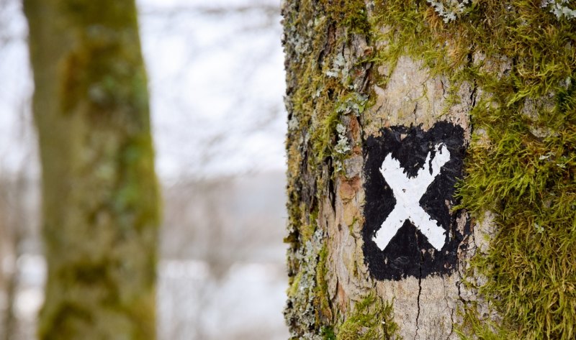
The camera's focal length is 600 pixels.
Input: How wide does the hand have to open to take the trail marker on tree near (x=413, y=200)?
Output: 94 mm
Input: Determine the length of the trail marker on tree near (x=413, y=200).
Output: 140 mm
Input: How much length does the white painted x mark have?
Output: 110 mm
